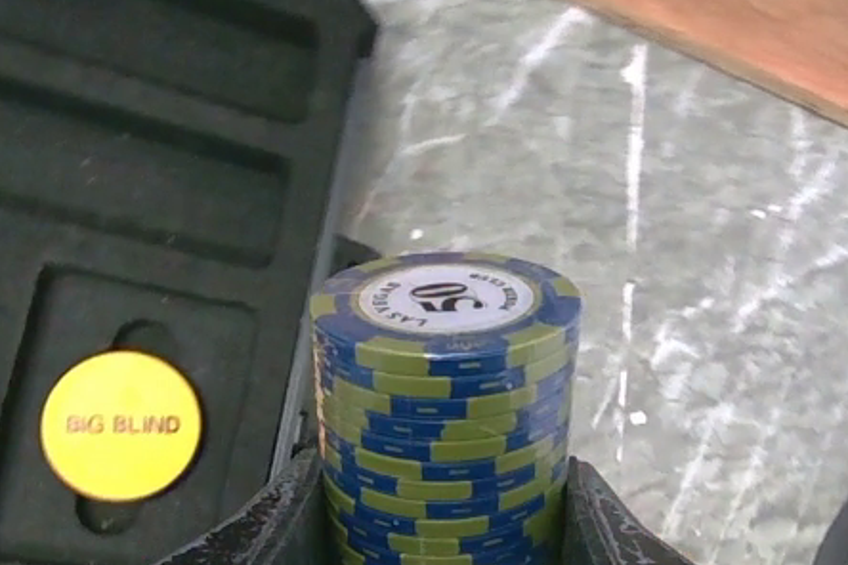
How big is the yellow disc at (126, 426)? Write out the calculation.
Real size ≈ 4.8 cm
Endpoints: (41, 426), (199, 426)
Size in pixels = 199 - 41 = 158 px
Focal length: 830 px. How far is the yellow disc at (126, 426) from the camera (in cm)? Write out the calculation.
Depth = focal length · real size / size in pixels = 830 · 4.8 / 158 = 25.2 cm
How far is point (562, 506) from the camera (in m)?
0.128
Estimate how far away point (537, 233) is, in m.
0.364
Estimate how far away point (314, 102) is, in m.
0.283
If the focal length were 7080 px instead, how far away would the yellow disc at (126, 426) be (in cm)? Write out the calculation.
Depth = focal length · real size / size in pixels = 7080 · 4.8 / 158 = 215.1 cm
